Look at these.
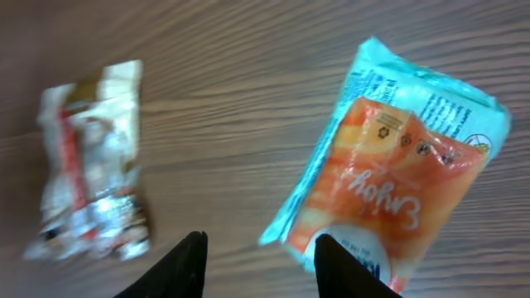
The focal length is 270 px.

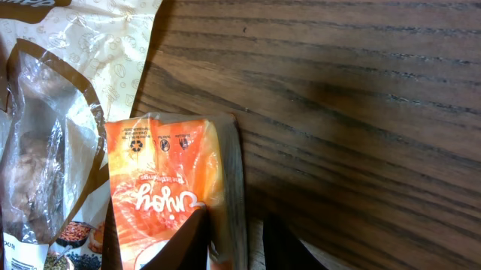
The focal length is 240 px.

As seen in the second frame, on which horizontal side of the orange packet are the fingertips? right
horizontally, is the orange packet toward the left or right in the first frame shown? right
